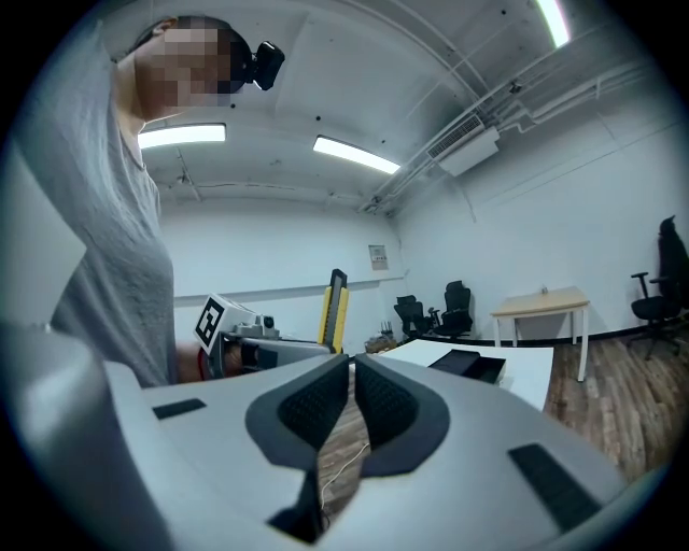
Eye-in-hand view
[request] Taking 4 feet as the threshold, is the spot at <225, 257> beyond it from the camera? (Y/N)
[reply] Y
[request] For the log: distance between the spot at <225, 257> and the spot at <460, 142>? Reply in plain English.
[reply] Straight-line distance, the spot at <225, 257> to the spot at <460, 142>: 11.6 feet.
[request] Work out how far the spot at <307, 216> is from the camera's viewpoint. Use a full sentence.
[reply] Measured from the camera, the spot at <307, 216> is 8.9 feet away.
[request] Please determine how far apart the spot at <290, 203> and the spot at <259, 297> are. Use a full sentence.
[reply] The distance of the spot at <290, 203> from the spot at <259, 297> is about 5.4 feet.
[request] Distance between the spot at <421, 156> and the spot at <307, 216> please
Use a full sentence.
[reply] From the spot at <421, 156> to the spot at <307, 216> it is 7.3 feet.
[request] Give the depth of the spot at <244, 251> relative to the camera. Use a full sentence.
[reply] The z-distance from the camera to the spot at <244, 251> is 7.1 feet.
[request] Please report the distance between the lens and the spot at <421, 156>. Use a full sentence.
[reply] The estimated depth of the spot at <421, 156> from the camera is 7.3 feet.
